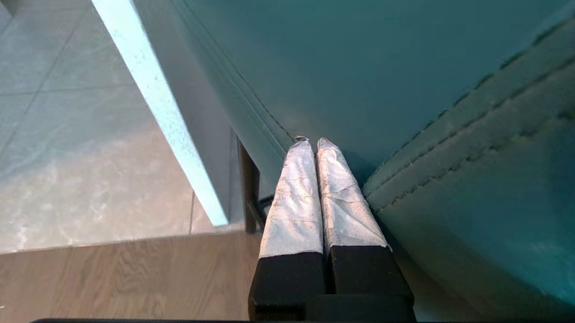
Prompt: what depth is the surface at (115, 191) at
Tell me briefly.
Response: Approximately 84.4 cm.

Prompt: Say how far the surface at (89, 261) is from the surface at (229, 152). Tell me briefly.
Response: About 44.2 cm.

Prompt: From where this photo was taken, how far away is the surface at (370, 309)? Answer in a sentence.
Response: I'd say 6.1 cm.

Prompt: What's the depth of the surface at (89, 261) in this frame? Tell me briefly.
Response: Looks like 73.1 cm.

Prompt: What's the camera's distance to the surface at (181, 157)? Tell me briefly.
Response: Depth: 54.0 cm.

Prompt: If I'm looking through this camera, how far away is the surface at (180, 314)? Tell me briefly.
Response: Close to 66.0 cm.

